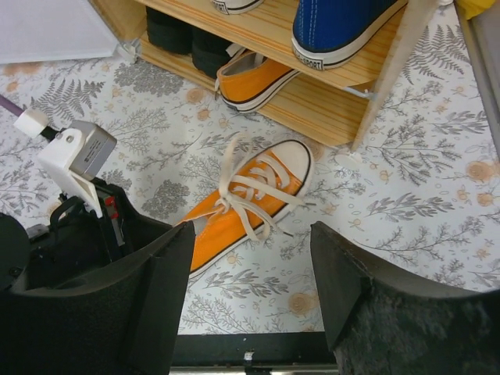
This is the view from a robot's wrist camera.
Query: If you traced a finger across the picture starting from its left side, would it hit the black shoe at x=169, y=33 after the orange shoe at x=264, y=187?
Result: No
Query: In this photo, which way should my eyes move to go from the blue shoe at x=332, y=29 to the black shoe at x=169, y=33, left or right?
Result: Left
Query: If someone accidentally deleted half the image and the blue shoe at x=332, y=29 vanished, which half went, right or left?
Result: Right
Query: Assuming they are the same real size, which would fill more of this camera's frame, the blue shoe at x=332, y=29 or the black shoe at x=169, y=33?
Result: The blue shoe
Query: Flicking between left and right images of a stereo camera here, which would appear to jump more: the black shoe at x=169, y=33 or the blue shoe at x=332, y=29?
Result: The blue shoe
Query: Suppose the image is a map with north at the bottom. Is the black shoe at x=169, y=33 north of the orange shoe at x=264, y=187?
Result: No
